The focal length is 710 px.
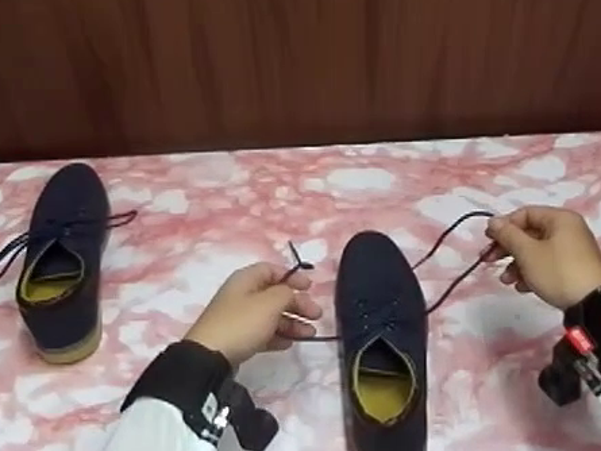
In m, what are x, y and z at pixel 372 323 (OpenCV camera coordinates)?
(0.067, 0.089, 0.678)

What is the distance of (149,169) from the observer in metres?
0.928

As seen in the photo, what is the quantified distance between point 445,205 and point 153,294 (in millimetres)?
361

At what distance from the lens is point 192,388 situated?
0.544 meters

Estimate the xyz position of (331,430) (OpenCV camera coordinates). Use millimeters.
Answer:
(29, 194, 708)

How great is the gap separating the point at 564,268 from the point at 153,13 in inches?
20.36

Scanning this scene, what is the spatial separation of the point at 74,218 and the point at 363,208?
33.7cm

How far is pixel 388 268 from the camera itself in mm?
762

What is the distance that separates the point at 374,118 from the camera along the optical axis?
932 millimetres

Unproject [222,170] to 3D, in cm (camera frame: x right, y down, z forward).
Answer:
(-10.0, -7.3, 91.5)

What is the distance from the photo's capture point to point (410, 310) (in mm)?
706

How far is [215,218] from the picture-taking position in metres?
0.871

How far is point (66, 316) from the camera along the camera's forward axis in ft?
2.414

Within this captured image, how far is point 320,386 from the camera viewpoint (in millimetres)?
735

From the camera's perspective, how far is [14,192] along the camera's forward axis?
3.016ft
